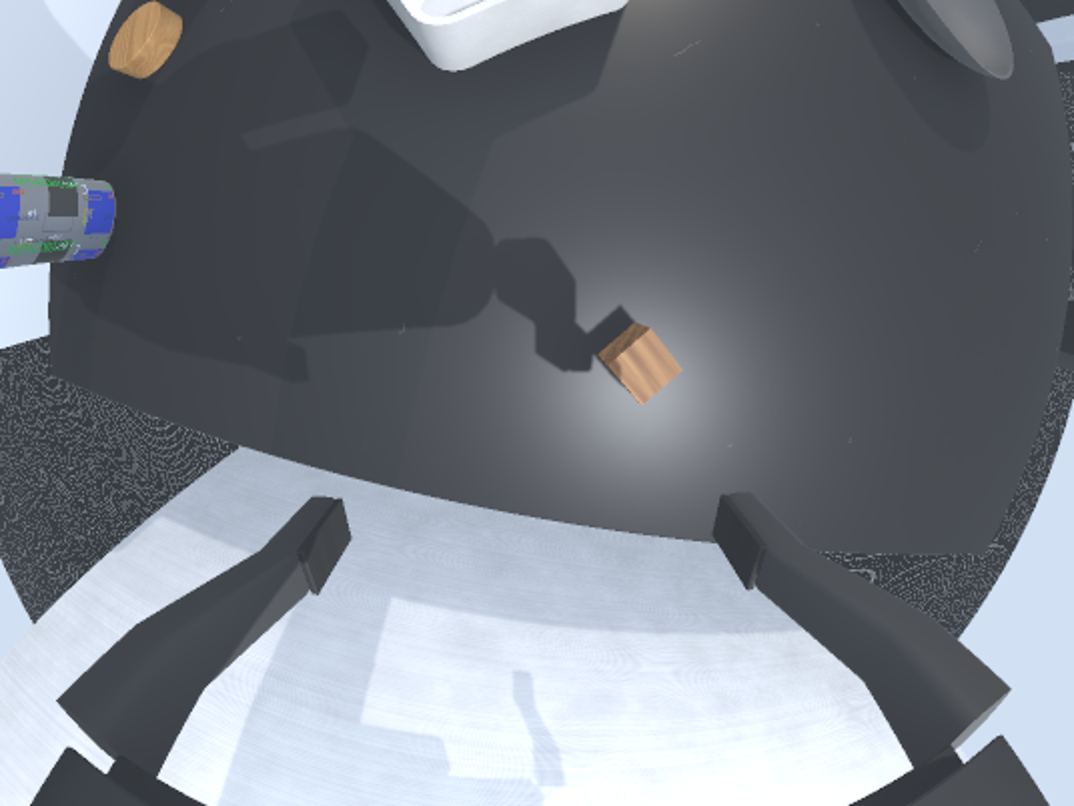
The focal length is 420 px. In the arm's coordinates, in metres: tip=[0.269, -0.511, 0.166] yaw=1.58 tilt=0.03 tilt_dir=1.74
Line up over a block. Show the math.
Block: pixel (640, 361)
Where the gripper would land: (524, 413)
Error right in the picture ≈ 0.049 m
Error up in the picture ≈ 0.031 m
Picture right, in the arm's axes = (cos(yaw), sin(yaw)) = (cos(1.58), sin(1.58)) = (-0.009, 1.000)
Picture up, in the arm's axes = (-sin(yaw), cos(yaw)) = (-1.000, -0.009)
Move = error right × picture right + error up × picture up = 0.049 × (-0.009, 1.000) + 0.031 × (-1.000, -0.009) = (-0.031, 0.049) m
New position = tip + move = (0.269, -0.511) + (-0.031, 0.049) = (0.238, -0.462) m
Distance to move = √((-0.031)² + 0.049²) = 0.058 m
Lined up already (within 0.02 m)? 0.058 ≥ 0.02, so no
